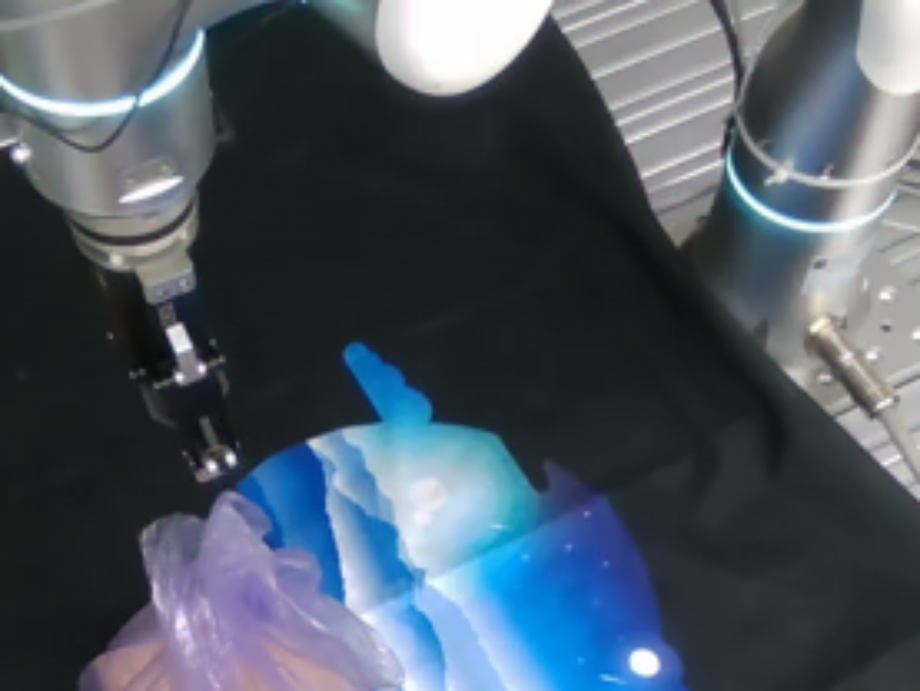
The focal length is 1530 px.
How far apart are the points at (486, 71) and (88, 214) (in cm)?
21.2
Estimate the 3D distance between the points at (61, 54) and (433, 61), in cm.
16.0
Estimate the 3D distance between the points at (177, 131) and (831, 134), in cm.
48.7
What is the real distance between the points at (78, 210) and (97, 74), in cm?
9.3
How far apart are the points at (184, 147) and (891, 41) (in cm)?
45.5
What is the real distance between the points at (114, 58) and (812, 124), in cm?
52.6
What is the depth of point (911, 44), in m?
0.929
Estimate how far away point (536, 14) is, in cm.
65.8
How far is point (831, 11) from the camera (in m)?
0.935
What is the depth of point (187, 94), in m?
0.719
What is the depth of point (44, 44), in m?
0.649
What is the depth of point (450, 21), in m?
0.622
